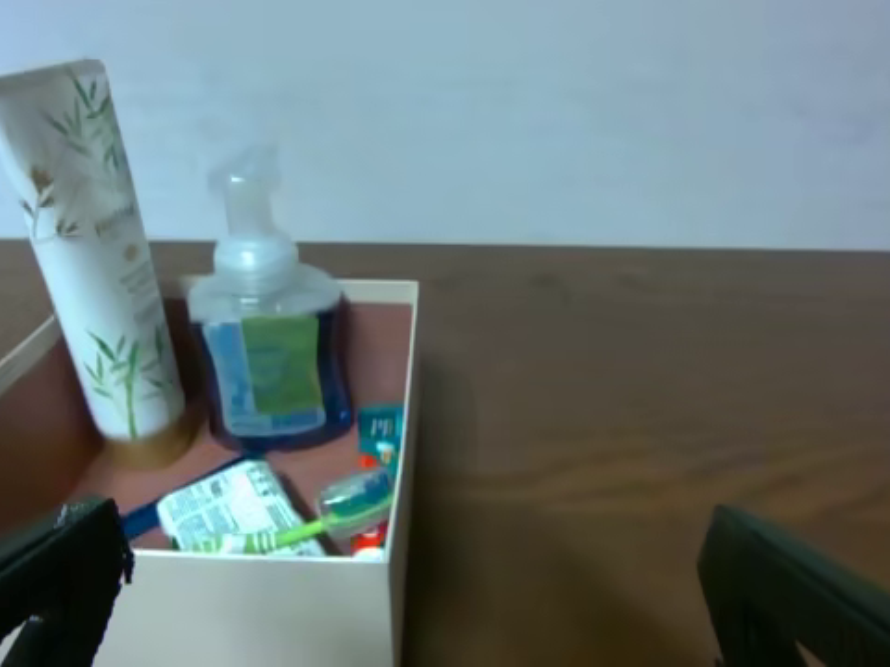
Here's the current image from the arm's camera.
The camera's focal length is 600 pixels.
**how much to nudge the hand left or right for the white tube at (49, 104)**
Approximately 147 millimeters left.

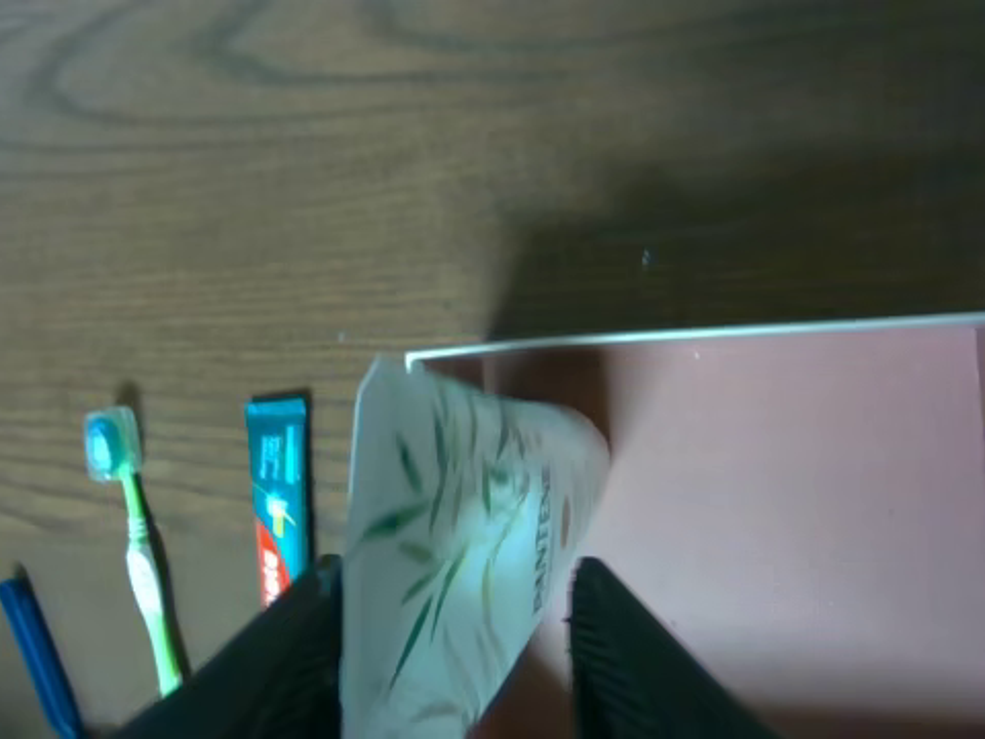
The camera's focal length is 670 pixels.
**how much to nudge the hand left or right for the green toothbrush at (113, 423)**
Approximately 173 millimeters left.

